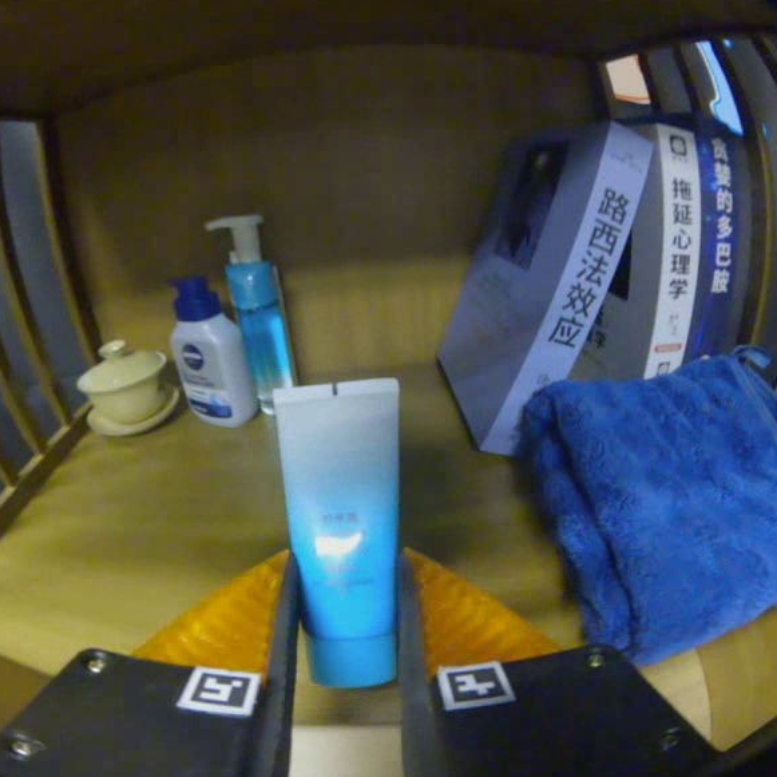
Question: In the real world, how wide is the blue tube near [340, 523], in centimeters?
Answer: 3.3 cm wide.

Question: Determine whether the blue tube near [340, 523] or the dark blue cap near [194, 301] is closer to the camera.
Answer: Looks like the blue tube.

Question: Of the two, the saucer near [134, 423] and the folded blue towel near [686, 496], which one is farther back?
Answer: The saucer is deeper.

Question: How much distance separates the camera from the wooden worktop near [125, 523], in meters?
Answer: About 0.247 m.

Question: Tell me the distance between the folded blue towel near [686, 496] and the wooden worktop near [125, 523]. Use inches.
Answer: ~12.3 in

